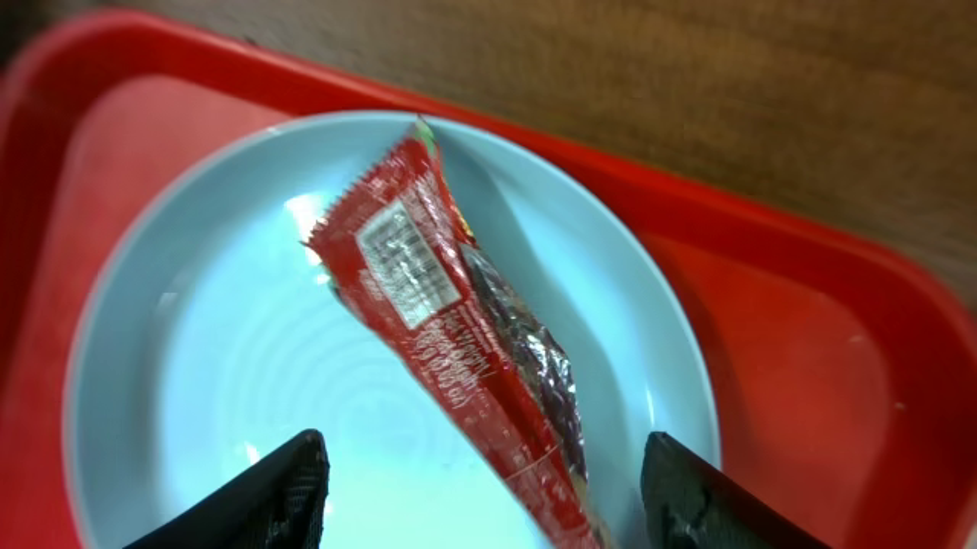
Query: In the photo, does the plate at pixel 225,359 sit to the right or to the left of the fingertips?
1: left 2: right
Result: 1
Query: right or left: which way should the red tray at pixel 835,334 be moved, in this photo, to come into line with the gripper?
1: left 2: right
Result: 1
Query: i'm wondering: would 2.5 cm forward take the fingertips past the plate at pixel 225,359?
1: No 2: Yes
Result: 1
